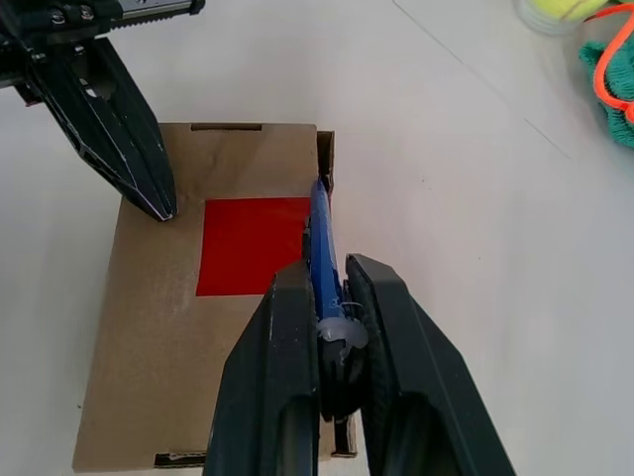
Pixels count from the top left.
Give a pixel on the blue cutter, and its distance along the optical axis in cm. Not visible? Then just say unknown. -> [322, 244], 9.8 centimeters
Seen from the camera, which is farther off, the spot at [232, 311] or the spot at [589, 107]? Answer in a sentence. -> The spot at [589, 107] is the farther one.
